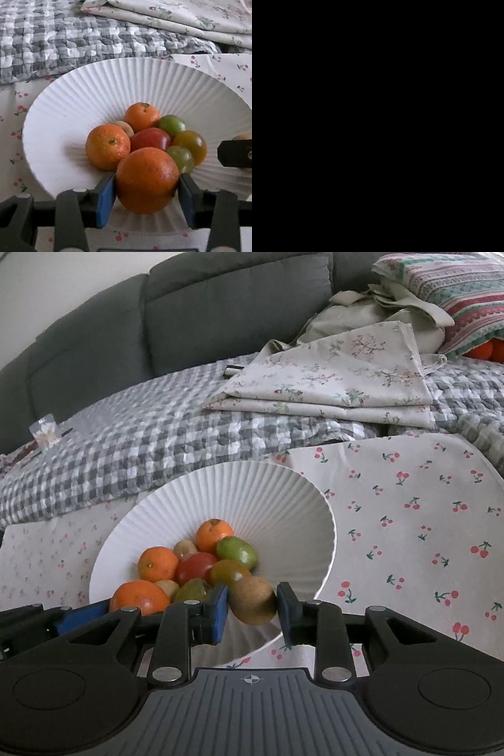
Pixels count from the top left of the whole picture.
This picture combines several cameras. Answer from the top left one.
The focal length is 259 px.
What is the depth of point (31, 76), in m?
0.303
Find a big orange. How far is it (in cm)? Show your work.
Pixel: (147, 179)
Edge pixels: (136, 150), (157, 211)
Size in pixels = √((157 - 136)² + (211 - 150)²) = 65 px
True size ≈ 3.5 cm
Distance from the camera = focal length × true size / size in pixels = 259 × 3.5 / 65 = 13.9 cm
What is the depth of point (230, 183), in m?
0.189
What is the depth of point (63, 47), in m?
0.323
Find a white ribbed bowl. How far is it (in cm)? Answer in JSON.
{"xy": [88, 89], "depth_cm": 26.7}
